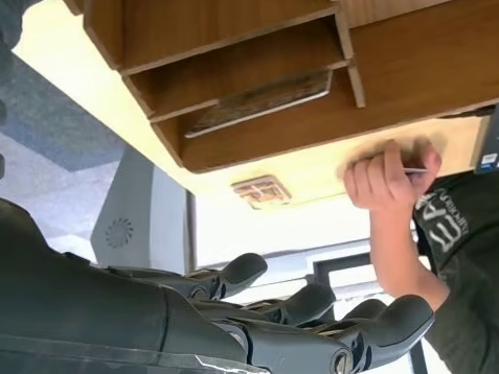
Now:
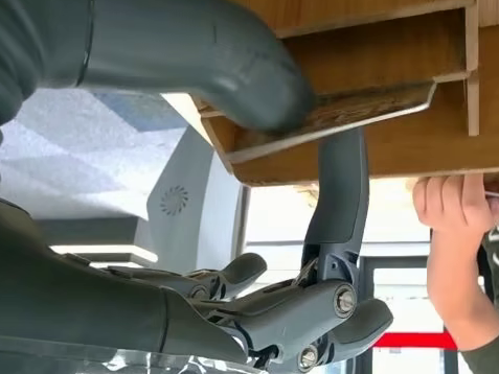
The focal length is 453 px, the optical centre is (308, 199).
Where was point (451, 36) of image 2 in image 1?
[333, 36]
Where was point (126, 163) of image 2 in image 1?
[61, 206]
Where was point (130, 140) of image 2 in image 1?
[62, 181]
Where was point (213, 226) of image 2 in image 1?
[163, 252]
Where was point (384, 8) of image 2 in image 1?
[279, 21]
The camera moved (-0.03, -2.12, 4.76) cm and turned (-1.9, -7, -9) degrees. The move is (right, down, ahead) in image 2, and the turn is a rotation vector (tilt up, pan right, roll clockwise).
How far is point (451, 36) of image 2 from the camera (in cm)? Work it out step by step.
Same point in image 1: (333, 36)
Lens distortion: small
Corrected for the turn = (333, 36) rotated by (1.9, 7, 9) degrees = (417, 26)
Shift in x = 417 - 451 = -34 px
Pixels from centre = 417 - 308 = 109 px
Depth = (focal length * move right - pixels from centre * move ahead) / shift = (453 * (-0.03) - 109 * 4.76) / (-34) = (-13.59 - 518.84) / (-34) = -532.43 / (-34) = 15.7 cm
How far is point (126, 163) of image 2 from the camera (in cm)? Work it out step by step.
Same point in image 1: (61, 206)
Lens distortion: small
Corrected for the turn = (61, 206) rotated by (1.9, 7, 9) degrees = (131, 159)
Shift in x = 131 - 126 = 5 px, too small to triangulate
Estimated depth ≈ 233.0 cm
